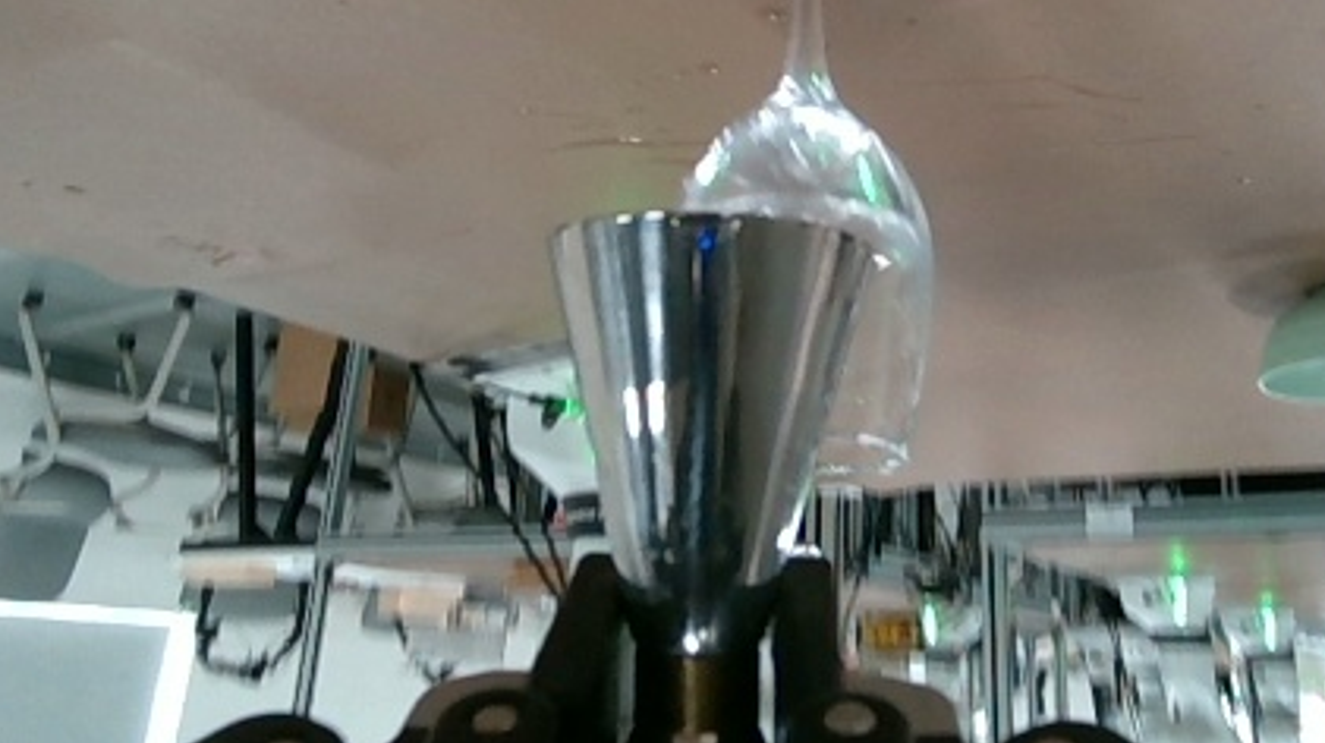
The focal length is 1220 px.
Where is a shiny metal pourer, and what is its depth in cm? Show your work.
Location: (709, 322)
Opposite edges: (714, 215), (714, 653)
Span in pixels = 653 - 215 = 438 px
True span: about 5.1 cm
Distance = focal length * true span / span in pixels = 1220 * 5.1 / 438 = 14.2 cm
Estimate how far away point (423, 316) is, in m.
0.93
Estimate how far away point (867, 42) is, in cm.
51.7
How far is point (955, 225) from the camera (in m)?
0.72
